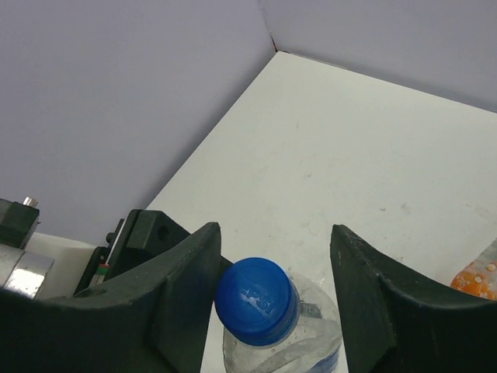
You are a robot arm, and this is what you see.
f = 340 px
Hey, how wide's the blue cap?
around 28 mm
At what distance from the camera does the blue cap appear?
around 120 mm
